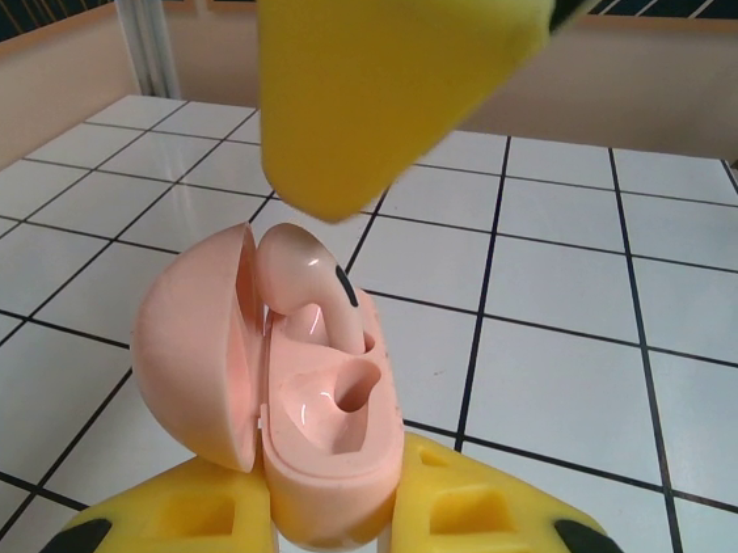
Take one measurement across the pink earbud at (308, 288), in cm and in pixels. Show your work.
Physical size ≈ 2.4 cm
Edges: (261, 241), (365, 345)
Size in pixels = √((365 - 261)² + (345 - 241)²) = 147 px
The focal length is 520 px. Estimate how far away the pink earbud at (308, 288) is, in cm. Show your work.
Distance from the camera = focal length · physical size / size in pixels = 520 · 2.4 / 147 = 8.5 cm
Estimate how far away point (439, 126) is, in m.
0.060
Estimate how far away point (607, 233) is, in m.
0.417
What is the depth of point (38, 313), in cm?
36.8
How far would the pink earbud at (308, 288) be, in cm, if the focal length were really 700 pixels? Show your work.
Distance from the camera = focal length · physical size / size in pixels = 700 · 2.4 / 147 = 11.4 cm
